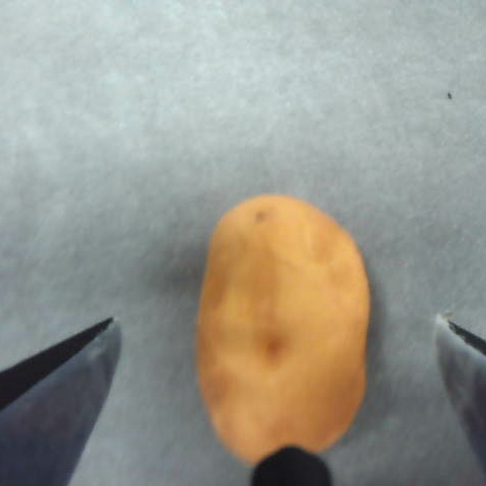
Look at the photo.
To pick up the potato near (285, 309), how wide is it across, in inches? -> 2.2 in
